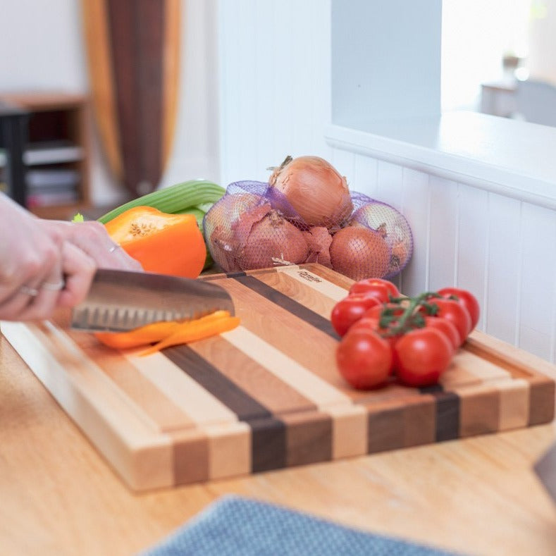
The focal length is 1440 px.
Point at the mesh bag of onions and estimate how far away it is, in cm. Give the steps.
Location: (306, 224)
Opposite edges: (206, 214), (411, 237)
Apparent span = √((411 - 206)² + (237 - 214)²) = 206 px
Actual span ≈ 23.6 cm
Depth = focal length × actual span / apparent span = 1440 × 23.6 / 206 = 165.0 cm
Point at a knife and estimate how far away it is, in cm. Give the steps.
Location: (144, 301)
Opposite edges: (72, 309), (229, 295)
Apparent span = √((229 - 72)² + (309 - 295)²) = 158 px
Actual span ≈ 14.4 cm
Depth = focal length × actual span / apparent span = 1440 × 14.4 / 158 = 131.2 cm
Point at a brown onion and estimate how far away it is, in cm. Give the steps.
Location: (314, 191)
Opposite edges: (282, 163), (347, 218)
Apparent span = √((347 - 282)² + (218 - 163)²) = 85 px
Actual span ≈ 9.8 cm
Depth = focal length × actual span / apparent span = 1440 × 9.8 / 85 = 166.0 cm
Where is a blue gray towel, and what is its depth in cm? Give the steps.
Location: (275, 535)
Opposite edges: (144, 552), (447, 554)
Apparent span = √((447 - 144)² + (554 - 552)²) = 303 px
Actual span ≈ 23.1 cm
Depth = focal length × actual span / apparent span = 1440 × 23.1 / 303 = 109.8 cm
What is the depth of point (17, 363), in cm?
142.0
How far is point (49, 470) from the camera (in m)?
1.21
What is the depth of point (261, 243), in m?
1.62
